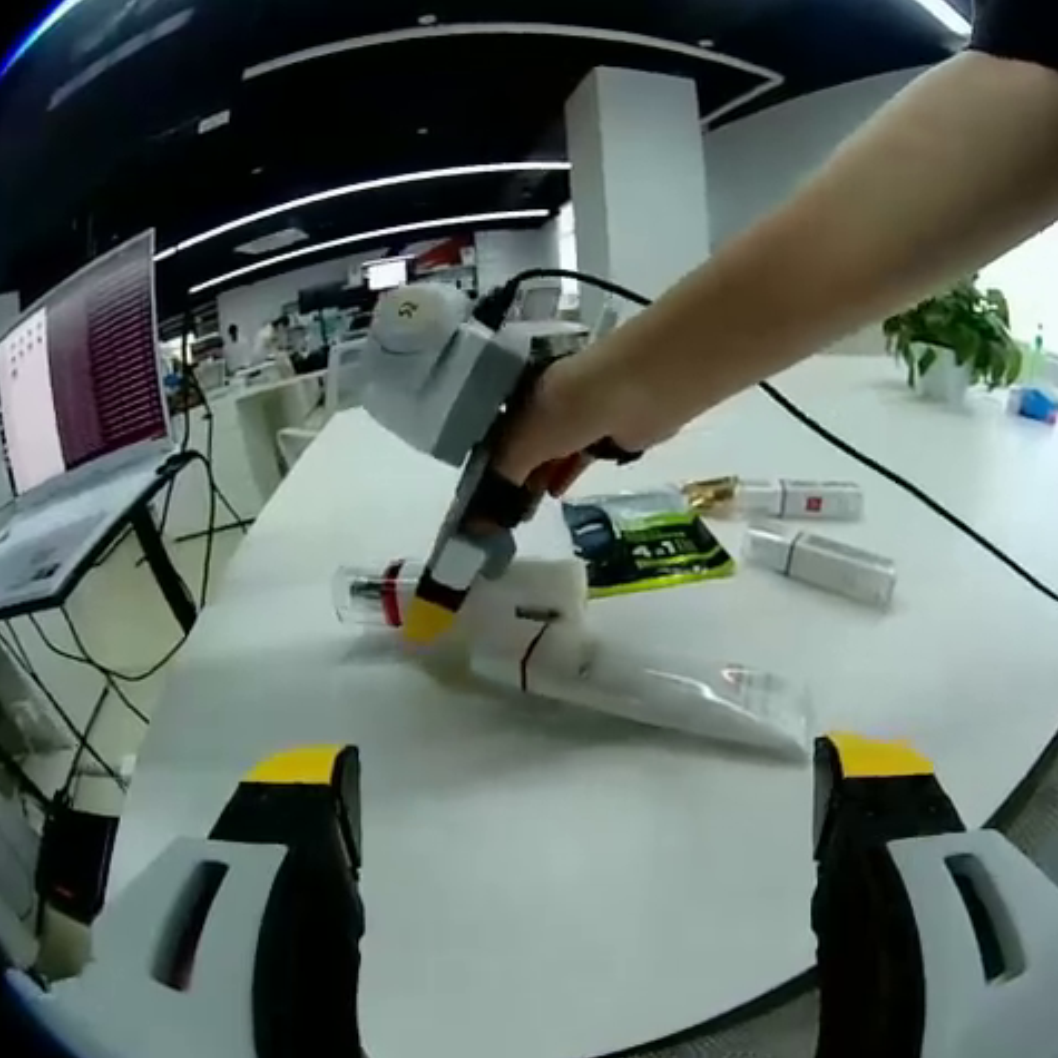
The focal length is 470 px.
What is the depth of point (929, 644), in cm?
24.8
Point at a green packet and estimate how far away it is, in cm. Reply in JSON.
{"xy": [638, 542], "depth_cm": 38.9}
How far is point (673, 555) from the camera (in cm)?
36.8
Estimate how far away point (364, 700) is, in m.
0.253
